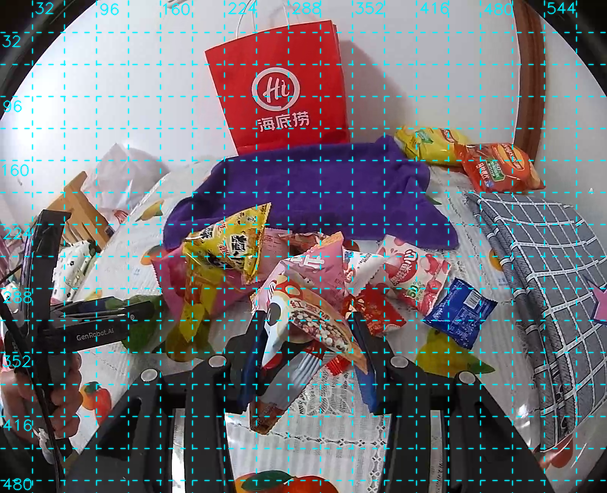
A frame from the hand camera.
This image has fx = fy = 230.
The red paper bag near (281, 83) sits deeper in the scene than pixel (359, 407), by 16 cm.
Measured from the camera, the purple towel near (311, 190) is 34 cm away.
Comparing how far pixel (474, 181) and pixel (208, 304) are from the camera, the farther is pixel (474, 181).
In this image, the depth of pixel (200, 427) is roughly 4 cm.
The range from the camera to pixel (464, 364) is 15 cm.
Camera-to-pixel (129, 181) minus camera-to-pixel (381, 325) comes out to 30 cm.
